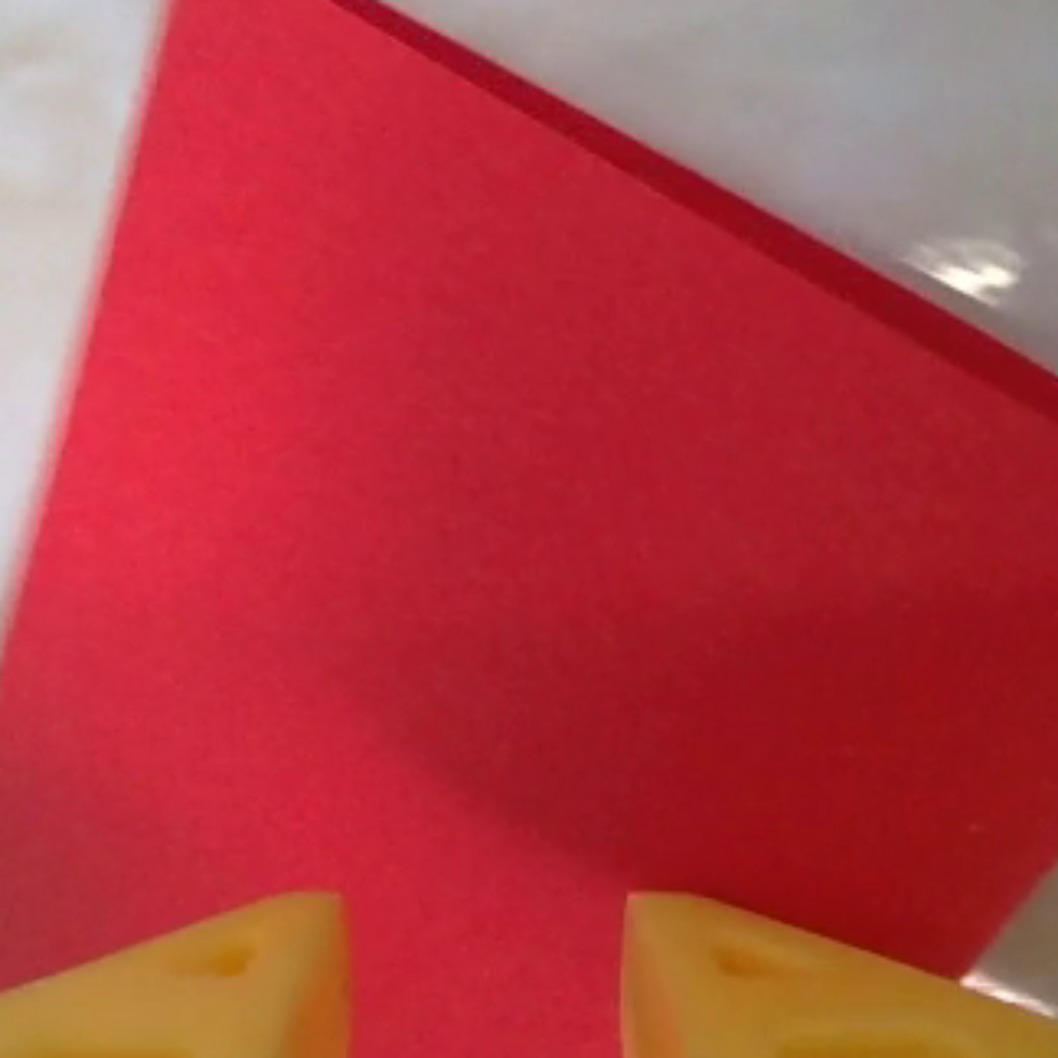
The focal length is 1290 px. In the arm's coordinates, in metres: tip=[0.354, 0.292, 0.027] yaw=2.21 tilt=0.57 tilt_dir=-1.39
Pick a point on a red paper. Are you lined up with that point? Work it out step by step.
Red paper: pixel (540, 543)
Where the gripper would land: (583, 856)
Error right in the image ≈ -0.004 m
Error up in the image ≈ 0.027 m
Image right, in the arm's axes = (cos(yaw), sin(yaw)) = (cos(2.21), sin(2.21)) = (-0.597, 0.803)
Image up, in the arm's axes = (-sin(yaw), cos(yaw)) = (-0.803, -0.597)
Move = error right * image right + error up * image up = -0.004 * (-0.597, 0.803) + 0.027 * (-0.803, -0.597) = (-0.019, -0.019) m
New position = tip + move = (0.354, 0.292) + (-0.019, -0.019) = (0.335, 0.273) m
Length of the move = sqrt((-0.019)^2 + (-0.019)^2) = 0.027 m
Lined up (within 0.02 m)? 0.027 >= 0.02, so no
